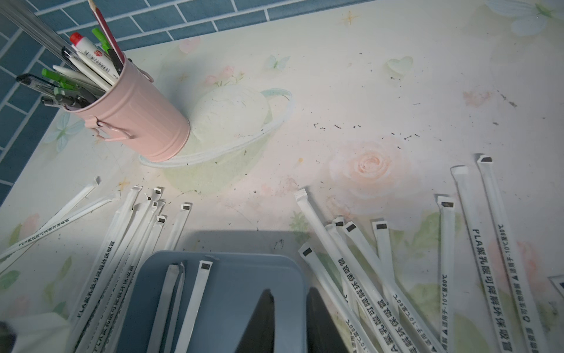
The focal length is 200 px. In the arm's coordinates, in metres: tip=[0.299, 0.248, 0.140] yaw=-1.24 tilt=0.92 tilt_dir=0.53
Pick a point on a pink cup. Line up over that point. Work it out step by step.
Pink cup: pixel (139, 120)
Spot straight below the gripper: (316, 287)
Error right in the image ~ -0.220 m
Error up in the image ~ 0.187 m
Image right, in the arm's axes = (cos(yaw), sin(yaw)) = (cos(-1.24), sin(-1.24)) = (0.325, -0.946)
Image up, in the arm's axes = (-sin(yaw), cos(yaw)) = (0.946, 0.325)
Move = error right * image right + error up * image up = -0.220 * (0.325, -0.946) + 0.187 * (0.946, 0.325) = (0.105, 0.269) m
New position = tip + move = (0.299, 0.248) + (0.105, 0.269) = (0.404, 0.517) m
Length of the move = sqrt(0.105**2 + 0.269**2) = 0.289 m
Lined up to begin with (within 0.02 m)? 0.289 >= 0.02, so no
